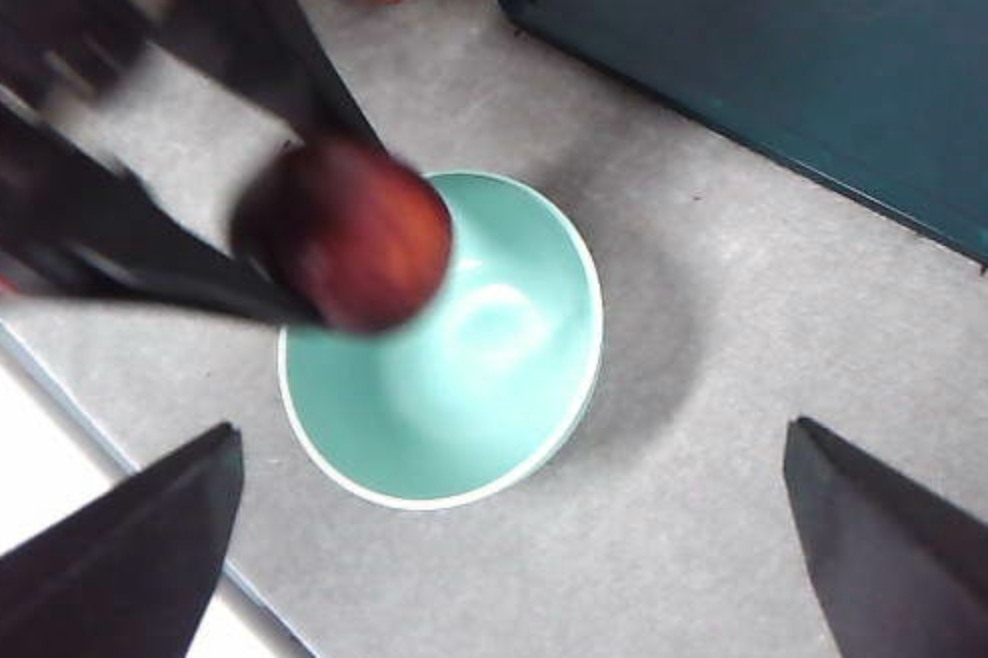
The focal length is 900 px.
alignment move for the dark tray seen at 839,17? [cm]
13.0 to the right; 2.2 up
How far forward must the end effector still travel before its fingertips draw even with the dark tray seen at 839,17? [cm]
26.4
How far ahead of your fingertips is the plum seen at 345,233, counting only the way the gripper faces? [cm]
10.5
